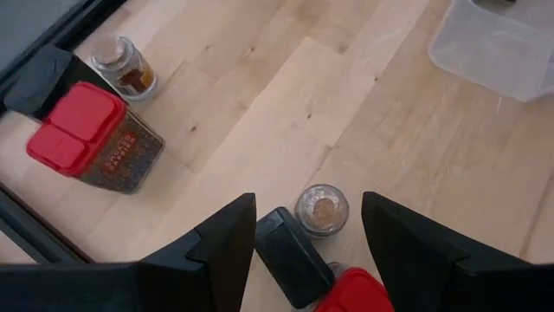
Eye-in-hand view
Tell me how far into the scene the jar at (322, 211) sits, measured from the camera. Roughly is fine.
approx. 0.20 metres
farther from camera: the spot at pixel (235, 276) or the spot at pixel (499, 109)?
the spot at pixel (499, 109)
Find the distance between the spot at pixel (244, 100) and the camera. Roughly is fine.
approx. 0.29 metres
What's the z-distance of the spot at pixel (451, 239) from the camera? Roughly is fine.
approx. 0.07 metres
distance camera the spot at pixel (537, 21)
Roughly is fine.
approx. 0.32 metres
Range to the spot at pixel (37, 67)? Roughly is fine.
approx. 0.21 metres
